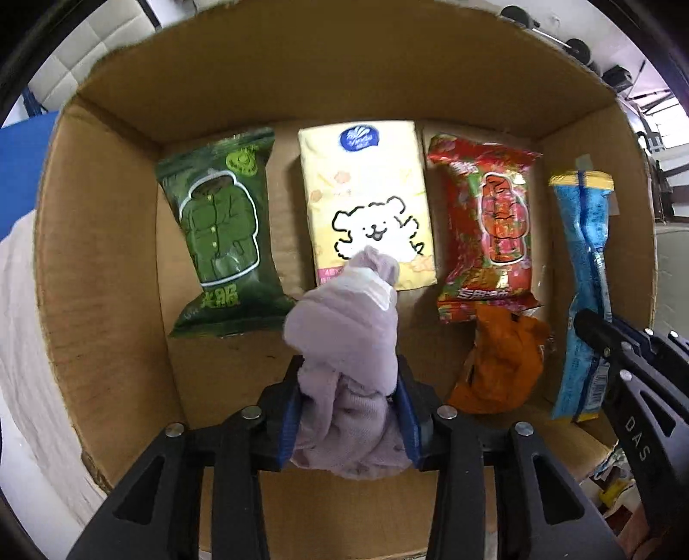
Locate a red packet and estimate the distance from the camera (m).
[486, 232], 0.13 m
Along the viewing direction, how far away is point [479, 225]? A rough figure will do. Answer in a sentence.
I'd estimate 0.13 m.
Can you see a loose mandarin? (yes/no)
no
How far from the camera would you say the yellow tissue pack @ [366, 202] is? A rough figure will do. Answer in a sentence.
The camera is 0.12 m from the yellow tissue pack @ [366, 202].
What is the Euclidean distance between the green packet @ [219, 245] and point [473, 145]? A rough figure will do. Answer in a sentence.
It's about 0.16 m.
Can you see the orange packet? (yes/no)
yes
